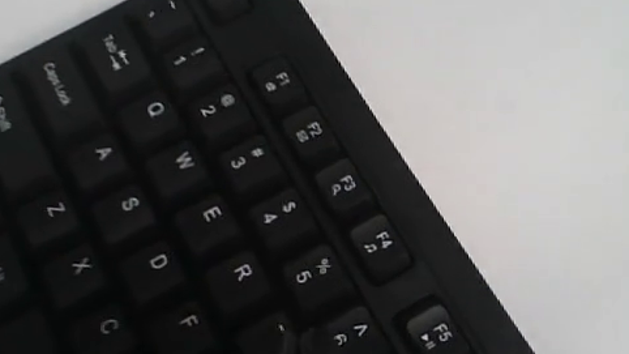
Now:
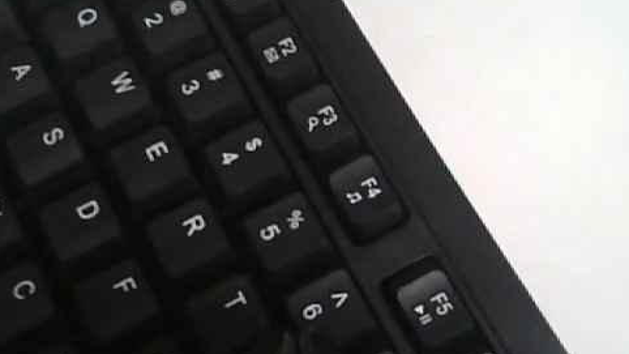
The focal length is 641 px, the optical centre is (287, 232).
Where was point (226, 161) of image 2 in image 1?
[267, 220]
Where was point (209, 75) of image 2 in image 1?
[253, 152]
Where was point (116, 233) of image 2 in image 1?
[181, 280]
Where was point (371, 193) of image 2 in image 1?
[384, 245]
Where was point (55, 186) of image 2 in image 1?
[132, 243]
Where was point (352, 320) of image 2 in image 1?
[371, 346]
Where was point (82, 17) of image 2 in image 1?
[152, 109]
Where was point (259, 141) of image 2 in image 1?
[293, 204]
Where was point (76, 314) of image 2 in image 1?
[150, 345]
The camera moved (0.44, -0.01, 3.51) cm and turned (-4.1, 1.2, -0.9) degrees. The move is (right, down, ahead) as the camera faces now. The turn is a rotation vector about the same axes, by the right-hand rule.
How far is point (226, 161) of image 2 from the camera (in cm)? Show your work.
Same point in image 1: (267, 220)
Lens distortion: small
Without the rotation = (267, 220) rotated by (4.1, -1.2, 0.9) degrees = (254, 174)
Parallax in x = 254 - 226 = 28 px
Pixels from centre = 254 - 287 = -33 px
Depth = (focal length * move right - pixels from centre * move ahead) / parallax = (641 * 0.44 - (-33) * 3.51) / 28 = (282.04 - (-115.83)) / 28 = 397.87 / 28 = 14.2 cm
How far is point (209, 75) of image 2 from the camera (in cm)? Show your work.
Same point in image 1: (253, 152)
Lens distortion: small
Without the rotation = (253, 152) rotated by (4.1, -1.2, 0.9) degrees = (241, 104)
Parallax in x = 241 - 209 = 32 px
Pixels from centre = 241 - 287 = -46 px
Depth = (focal length * move right - pixels from centre * move ahead) / parallax = (641 * 0.44 - (-46) * 3.51) / 32 = (282.04 - (-161.46)) / 32 = 443.5 / 32 = 13.9 cm
